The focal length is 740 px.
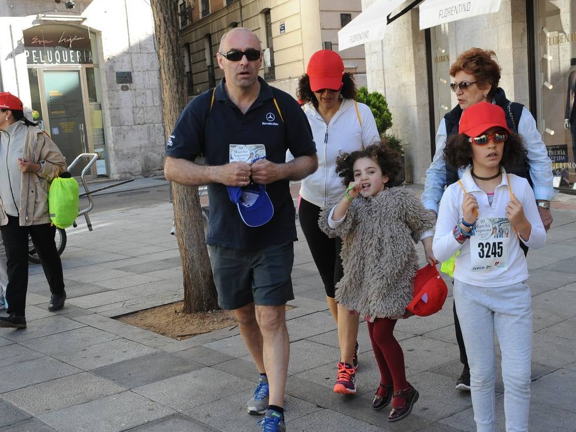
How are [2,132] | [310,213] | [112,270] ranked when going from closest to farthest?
[310,213]
[2,132]
[112,270]

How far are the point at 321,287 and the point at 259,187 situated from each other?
11.2 feet

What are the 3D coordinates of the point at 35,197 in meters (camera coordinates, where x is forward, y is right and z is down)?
(6.22, -2.08, -0.15)

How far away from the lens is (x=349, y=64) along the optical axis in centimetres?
2302

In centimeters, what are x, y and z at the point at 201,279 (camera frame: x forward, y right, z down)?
(608, -70, 52)

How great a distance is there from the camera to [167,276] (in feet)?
25.8

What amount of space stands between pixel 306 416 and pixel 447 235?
1.34 m

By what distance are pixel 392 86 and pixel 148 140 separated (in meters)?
11.2

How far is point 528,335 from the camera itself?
3.01 meters

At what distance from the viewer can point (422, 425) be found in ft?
11.9

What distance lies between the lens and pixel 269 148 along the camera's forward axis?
12.1 feet

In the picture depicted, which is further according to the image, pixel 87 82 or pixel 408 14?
pixel 87 82

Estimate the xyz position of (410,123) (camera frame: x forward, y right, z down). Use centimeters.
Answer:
(1448, 241, -183)

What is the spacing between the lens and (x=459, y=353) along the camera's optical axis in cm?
463

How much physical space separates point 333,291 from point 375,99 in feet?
32.8

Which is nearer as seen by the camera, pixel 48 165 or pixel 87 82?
pixel 48 165

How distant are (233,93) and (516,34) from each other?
871cm

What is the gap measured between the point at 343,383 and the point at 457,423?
0.70m

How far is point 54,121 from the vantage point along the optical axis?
75.3ft

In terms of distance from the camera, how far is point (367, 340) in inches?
198

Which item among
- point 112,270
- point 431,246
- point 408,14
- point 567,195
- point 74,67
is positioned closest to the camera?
point 431,246

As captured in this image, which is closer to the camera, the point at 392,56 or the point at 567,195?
the point at 567,195

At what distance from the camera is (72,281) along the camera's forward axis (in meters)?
8.08
